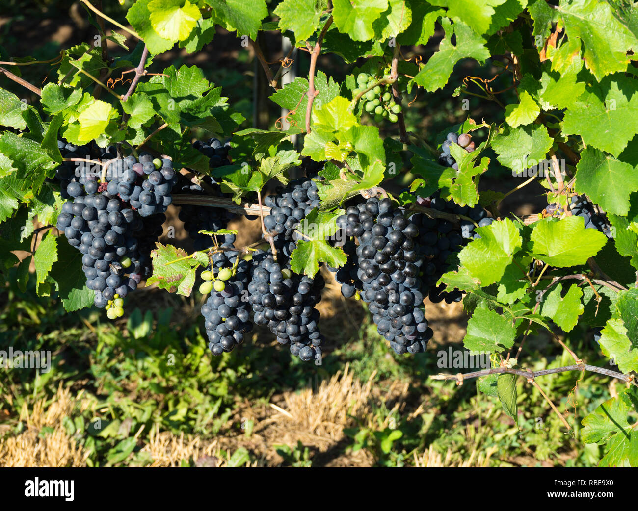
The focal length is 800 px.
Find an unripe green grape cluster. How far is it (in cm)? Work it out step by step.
Location: (378, 98)
Opposite edges: (359, 73), (395, 121)
Apparent span = sqrt((395 - 359)^2 + (121 - 73)^2) = 60 px
Physical span ≈ 6.6 cm
Depth = focal length * physical span / apparent span = 800 * 6.6 / 60 = 88.0 cm
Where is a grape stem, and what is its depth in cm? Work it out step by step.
Location: (535, 373)
Opposite edges: (431, 375), (632, 375)
Apparent span = 632 - 431 = 201 px
Physical span ≈ 20.3 cm
Depth = focal length * physical span / apparent span = 800 * 20.3 / 201 = 80.8 cm
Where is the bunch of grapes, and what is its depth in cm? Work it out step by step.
Location: (389, 271)
Opposite edges: (370, 199), (412, 353)
Apparent span = sqrt((412 - 370)^2 + (353 - 199)^2) = 160 px
Physical span ≈ 16.5 cm
Depth = focal length * physical span / apparent span = 800 * 16.5 / 160 = 82.5 cm
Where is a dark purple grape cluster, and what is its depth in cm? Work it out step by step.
Location: (105, 225)
Opposite edges: (78, 147), (121, 313)
Apparent span = sqrt((121 - 78)^2 + (313 - 147)^2) = 171 px
Physical span ≈ 18.1 cm
Depth = focal length * physical span / apparent span = 800 * 18.1 / 171 = 84.7 cm
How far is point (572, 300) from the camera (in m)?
0.815
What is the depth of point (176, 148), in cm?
87.9
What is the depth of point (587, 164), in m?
0.812
